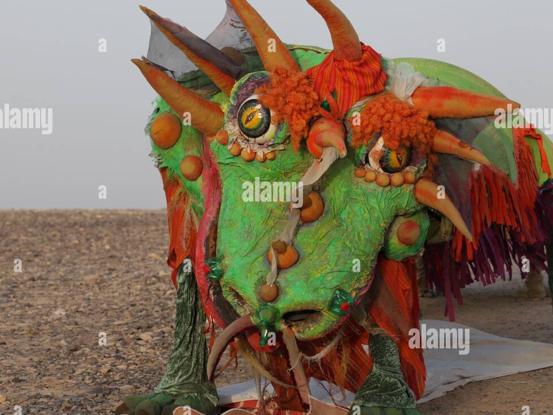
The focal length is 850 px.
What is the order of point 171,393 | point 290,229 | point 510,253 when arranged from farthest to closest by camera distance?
1. point 510,253
2. point 171,393
3. point 290,229

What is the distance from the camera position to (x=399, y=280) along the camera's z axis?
4256mm

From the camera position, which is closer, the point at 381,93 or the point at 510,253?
the point at 381,93

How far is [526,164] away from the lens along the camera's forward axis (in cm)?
516

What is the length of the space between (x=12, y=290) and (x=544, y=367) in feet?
17.8

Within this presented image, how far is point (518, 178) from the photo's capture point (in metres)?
4.92

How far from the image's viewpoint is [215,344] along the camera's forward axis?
13.3 ft

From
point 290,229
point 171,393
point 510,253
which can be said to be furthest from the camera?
point 510,253

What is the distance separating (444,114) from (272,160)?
841 millimetres

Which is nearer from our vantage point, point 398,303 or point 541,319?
point 398,303

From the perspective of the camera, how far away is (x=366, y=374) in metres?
4.48

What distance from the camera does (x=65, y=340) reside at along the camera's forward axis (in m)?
6.61

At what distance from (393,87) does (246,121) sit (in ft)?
2.41

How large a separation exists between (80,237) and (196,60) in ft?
31.0

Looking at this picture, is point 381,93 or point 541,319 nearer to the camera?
point 381,93

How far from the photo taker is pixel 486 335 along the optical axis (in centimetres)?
657

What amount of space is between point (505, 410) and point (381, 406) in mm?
1037

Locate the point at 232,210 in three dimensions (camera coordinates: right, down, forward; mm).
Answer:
(-211, 14, 4113)

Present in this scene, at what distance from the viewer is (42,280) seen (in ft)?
30.9

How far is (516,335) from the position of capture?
6.88 meters

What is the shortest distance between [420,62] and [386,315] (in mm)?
2035

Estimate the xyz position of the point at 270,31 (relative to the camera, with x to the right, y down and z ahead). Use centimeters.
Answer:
(-3, -86, 420)

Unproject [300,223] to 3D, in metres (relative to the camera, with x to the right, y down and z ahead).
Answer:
(0.11, 0.08, 4.02)
